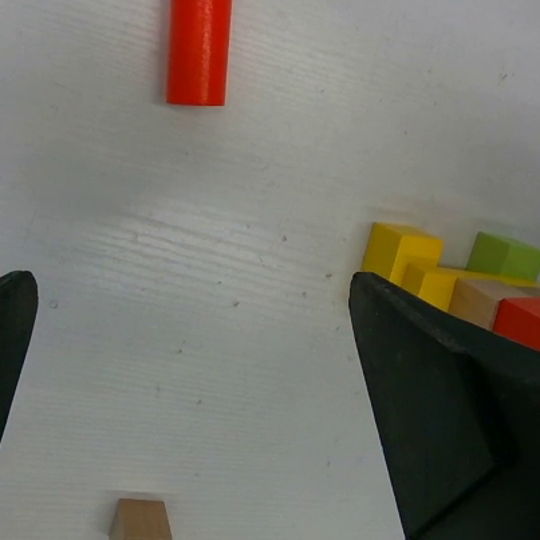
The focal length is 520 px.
Q1. Would you say the green block at 497,255 or the yellow block at 397,245 is farther from the gripper's fingertips?
A1. the green block

Q2. Where is the plain brown block at 141,519 relative to the yellow block at 397,245 in the image, left or right?
A2. left

Q3. If the robot picked up the red cylinder at 200,11 and carried it over to the green block at 497,255, would it move up or down in the image?
A3. down

Q4. Relative to the red cylinder at 200,11, tell me if the green block at 497,255 is right or left in the image.
A4. right

